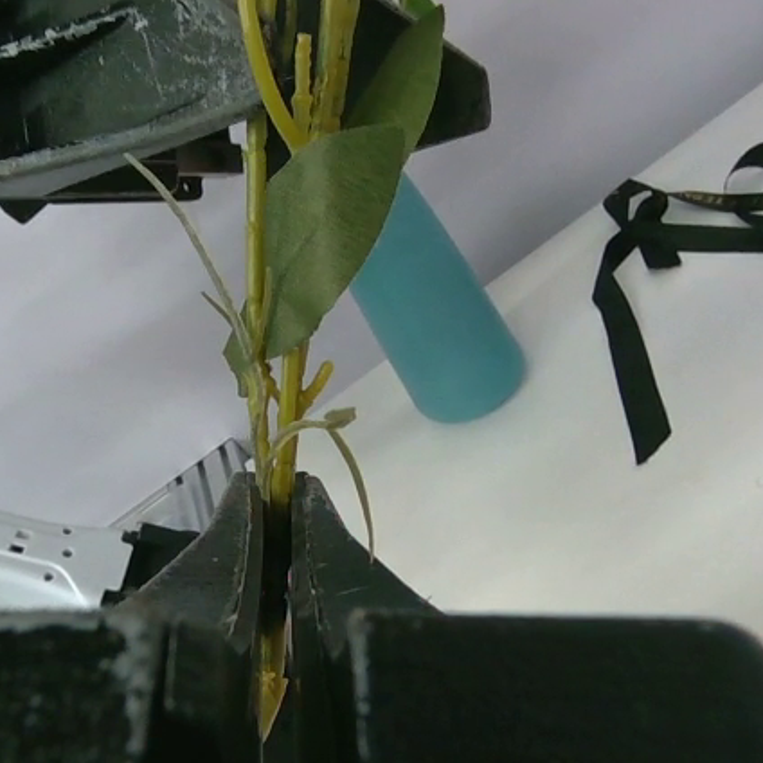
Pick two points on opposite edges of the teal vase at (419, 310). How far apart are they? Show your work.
True span ≈ 8.8 cm
Edges: (376, 338), (475, 277)
Span in pixels = √((475 - 376)² + (338 - 277)²) = 116 px
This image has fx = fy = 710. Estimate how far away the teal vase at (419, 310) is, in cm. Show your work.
Distance = focal length × true span / span in pixels = 710 × 8.8 / 116 = 53.9 cm
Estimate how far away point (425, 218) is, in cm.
50.2
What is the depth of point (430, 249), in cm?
50.5
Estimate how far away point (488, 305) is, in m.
0.550
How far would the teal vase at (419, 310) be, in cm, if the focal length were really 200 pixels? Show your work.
Distance = focal length × true span / span in pixels = 200 × 8.8 / 116 = 15.2 cm
